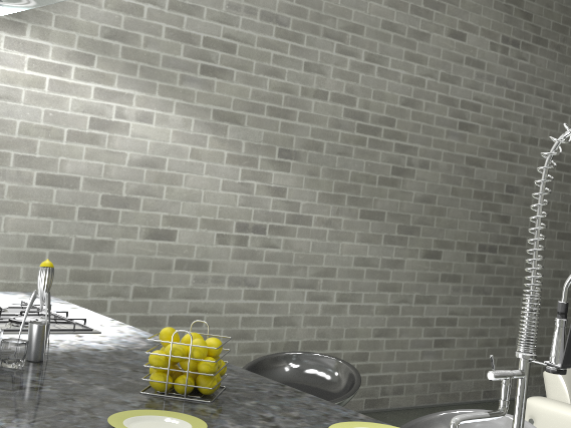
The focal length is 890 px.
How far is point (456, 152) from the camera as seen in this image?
23.1 feet

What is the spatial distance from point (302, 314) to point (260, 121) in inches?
54.4

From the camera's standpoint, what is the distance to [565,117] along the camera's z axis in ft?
25.9

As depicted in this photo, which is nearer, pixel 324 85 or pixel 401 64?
pixel 324 85

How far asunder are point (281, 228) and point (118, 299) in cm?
125

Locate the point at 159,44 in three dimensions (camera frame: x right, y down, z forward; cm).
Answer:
(-76, -102, 536)

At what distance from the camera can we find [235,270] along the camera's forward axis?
5839 millimetres

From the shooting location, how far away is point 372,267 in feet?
21.6

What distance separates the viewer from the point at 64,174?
5.07 metres

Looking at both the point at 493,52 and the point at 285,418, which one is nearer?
the point at 285,418

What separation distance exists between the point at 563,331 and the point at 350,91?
4.93m

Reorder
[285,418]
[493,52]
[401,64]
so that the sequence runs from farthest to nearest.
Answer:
[493,52], [401,64], [285,418]

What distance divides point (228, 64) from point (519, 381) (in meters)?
4.37

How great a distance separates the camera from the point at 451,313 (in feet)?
23.5

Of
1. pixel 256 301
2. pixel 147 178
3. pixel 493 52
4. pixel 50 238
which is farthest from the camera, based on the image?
pixel 493 52

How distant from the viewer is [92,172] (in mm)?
5175

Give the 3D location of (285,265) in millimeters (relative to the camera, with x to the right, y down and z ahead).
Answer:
(2, 347, 6088)

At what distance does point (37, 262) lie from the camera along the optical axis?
198 inches

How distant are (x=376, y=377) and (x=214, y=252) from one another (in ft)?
5.90

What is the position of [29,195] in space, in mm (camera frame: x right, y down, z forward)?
(-1401, -102, 4961)

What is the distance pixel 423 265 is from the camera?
6921mm

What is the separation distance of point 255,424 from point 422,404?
203 inches

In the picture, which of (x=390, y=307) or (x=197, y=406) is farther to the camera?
(x=390, y=307)
